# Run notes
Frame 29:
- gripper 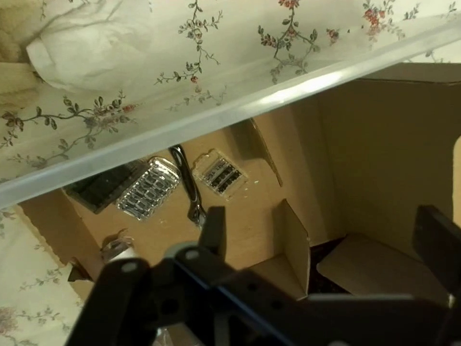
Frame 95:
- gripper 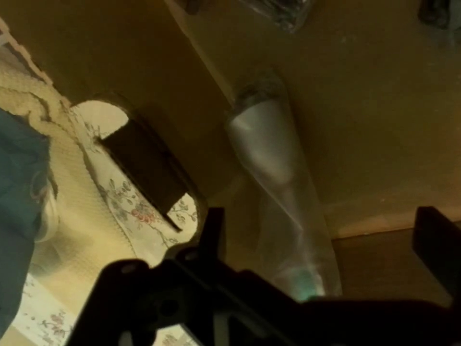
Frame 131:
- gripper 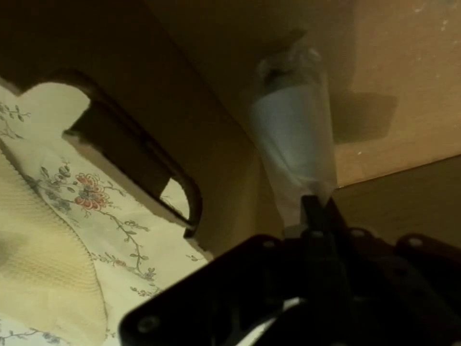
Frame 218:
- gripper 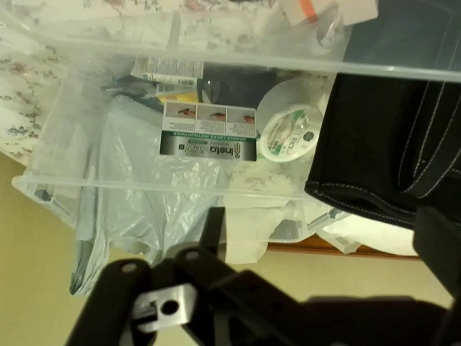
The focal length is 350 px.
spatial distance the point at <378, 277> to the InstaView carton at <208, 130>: 1082 millimetres.
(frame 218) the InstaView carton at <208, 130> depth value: 560 millimetres.
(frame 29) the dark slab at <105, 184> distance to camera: 450 millimetres.
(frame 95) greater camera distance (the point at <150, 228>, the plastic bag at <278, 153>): The point at <150, 228>.
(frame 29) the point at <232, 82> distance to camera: 444 millimetres.
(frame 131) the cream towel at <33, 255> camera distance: 390 millimetres.
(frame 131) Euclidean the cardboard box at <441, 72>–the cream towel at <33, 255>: 408 millimetres.
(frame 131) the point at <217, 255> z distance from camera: 182 millimetres.
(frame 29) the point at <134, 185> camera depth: 466 millimetres.
